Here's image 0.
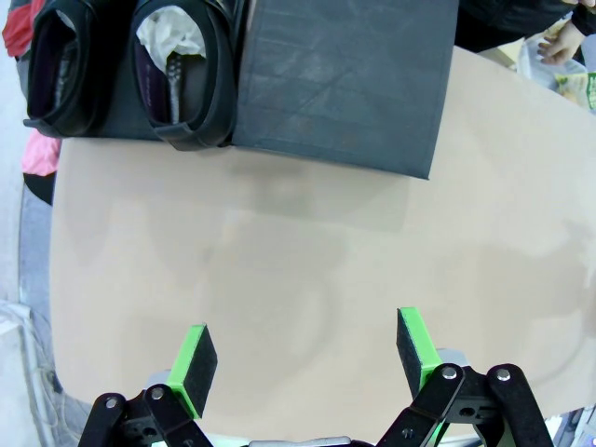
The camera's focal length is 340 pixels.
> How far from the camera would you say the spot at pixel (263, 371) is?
From the lens, the spot at pixel (263, 371) is about 41.0 cm away.
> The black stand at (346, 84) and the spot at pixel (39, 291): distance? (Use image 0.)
The Euclidean distance from the black stand at (346, 84) to the spot at pixel (39, 291) measures 158.5 cm.
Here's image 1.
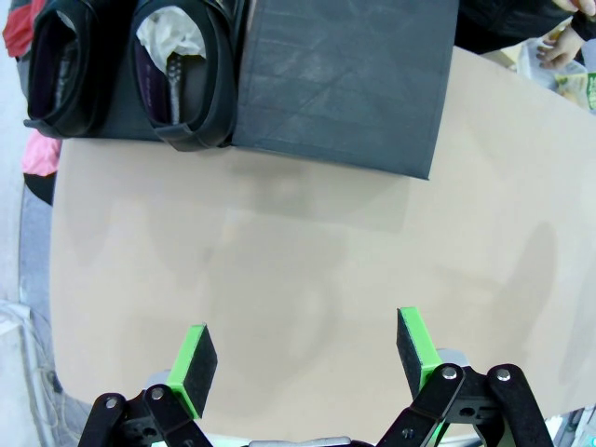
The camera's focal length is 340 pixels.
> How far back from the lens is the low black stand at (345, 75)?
The camera sees the low black stand at (345, 75) at a depth of 31.3 cm.
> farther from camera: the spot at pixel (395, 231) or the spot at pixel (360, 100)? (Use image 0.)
From the camera's viewpoint, the farther of the spot at pixel (395, 231) and the spot at pixel (360, 100) is the spot at pixel (395, 231).
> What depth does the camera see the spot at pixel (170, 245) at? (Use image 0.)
From where the picture was taken, the spot at pixel (170, 245) is about 39.0 cm away.
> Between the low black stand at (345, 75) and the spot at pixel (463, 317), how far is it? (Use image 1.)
A string stretched from the spot at pixel (463, 317) to the low black stand at (345, 75) would measure 35.5 cm.
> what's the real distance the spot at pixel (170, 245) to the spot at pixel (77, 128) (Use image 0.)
A straight line from the spot at pixel (170, 245) to the spot at pixel (77, 128) would be 17.9 cm long.
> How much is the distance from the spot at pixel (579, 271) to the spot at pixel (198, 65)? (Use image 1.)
The real-world distance between the spot at pixel (579, 271) and the spot at pixel (198, 65) is approximately 65.3 cm.
